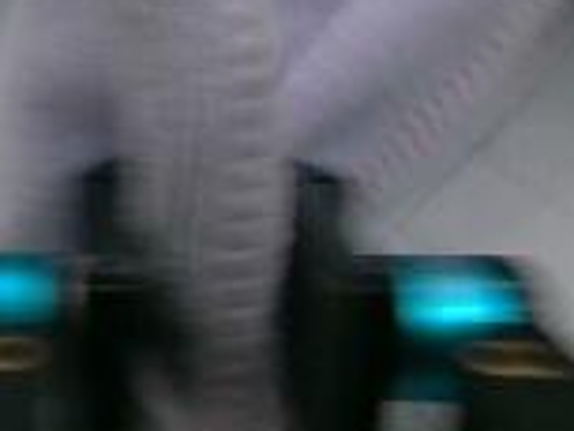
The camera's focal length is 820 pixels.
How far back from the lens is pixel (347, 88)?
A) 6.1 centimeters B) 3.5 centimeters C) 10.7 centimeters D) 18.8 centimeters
C
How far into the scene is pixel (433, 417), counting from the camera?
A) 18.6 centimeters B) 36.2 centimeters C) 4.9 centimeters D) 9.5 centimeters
D
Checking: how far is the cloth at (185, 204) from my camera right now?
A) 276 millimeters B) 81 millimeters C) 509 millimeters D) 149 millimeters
B
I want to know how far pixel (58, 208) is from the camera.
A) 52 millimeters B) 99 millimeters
B
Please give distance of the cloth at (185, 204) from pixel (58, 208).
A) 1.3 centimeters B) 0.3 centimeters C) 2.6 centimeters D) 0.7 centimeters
C
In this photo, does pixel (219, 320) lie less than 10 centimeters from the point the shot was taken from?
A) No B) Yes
B
